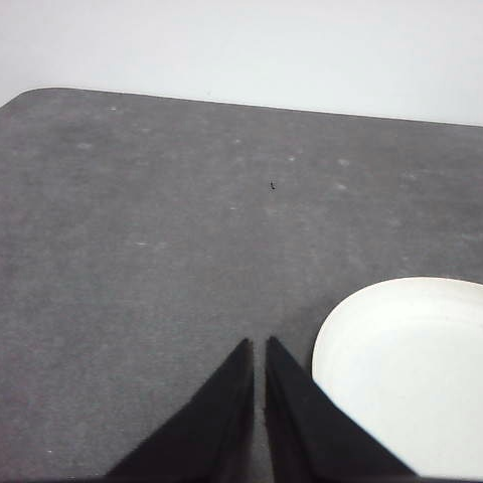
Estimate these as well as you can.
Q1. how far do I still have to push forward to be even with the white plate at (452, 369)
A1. 13.5 cm.

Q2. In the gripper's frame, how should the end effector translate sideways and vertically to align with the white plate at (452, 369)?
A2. 11.8 cm to the right / 10.4 cm down.

